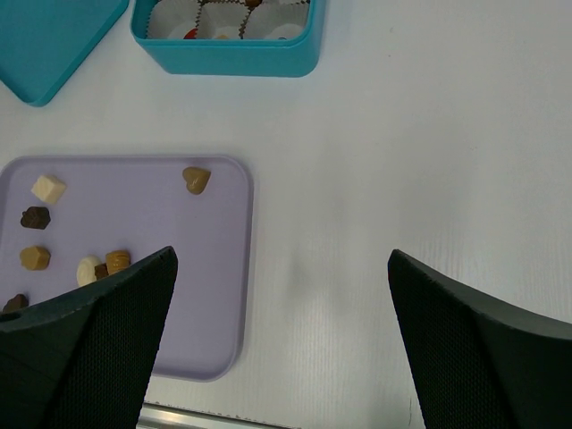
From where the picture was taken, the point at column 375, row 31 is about 35 centimetres away.
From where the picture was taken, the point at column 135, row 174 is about 38 centimetres away.
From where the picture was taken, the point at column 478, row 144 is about 32 centimetres away.
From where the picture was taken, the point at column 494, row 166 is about 31 centimetres away.
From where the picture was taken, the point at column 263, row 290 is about 34 centimetres away.
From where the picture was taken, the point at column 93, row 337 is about 9 centimetres away.
